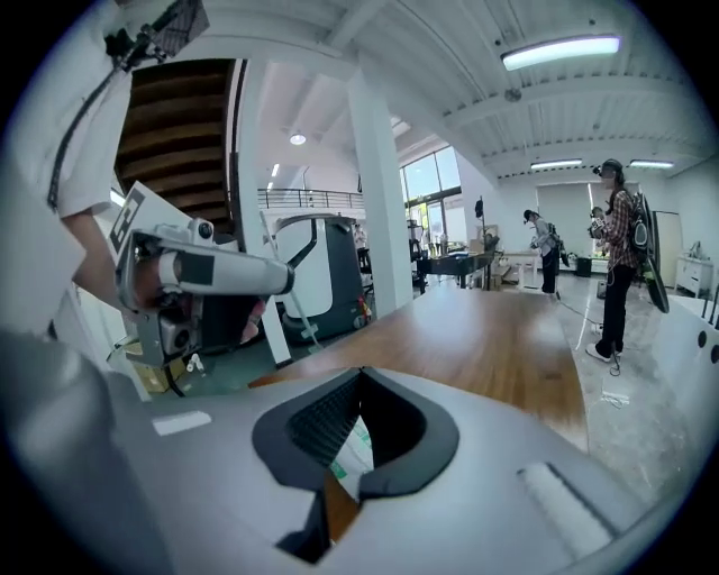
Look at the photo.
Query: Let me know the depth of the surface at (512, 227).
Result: 3.75 m.
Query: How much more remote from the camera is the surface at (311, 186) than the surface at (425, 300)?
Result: 5.66 m.
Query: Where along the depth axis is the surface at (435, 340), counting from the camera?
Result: 0.43 m.
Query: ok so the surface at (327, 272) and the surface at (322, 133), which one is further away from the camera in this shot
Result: The surface at (322, 133).
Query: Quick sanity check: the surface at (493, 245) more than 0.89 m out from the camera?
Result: Yes.
